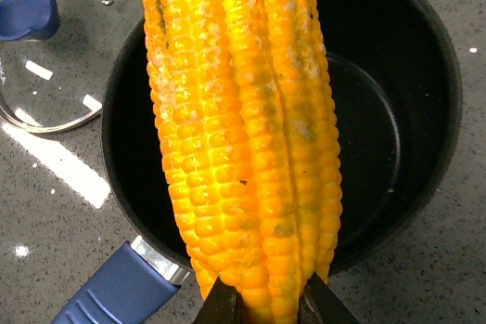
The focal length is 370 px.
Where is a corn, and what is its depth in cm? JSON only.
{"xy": [241, 97], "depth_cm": 8.6}
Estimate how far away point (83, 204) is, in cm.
28.4
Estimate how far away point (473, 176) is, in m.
0.217
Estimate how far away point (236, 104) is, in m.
0.086
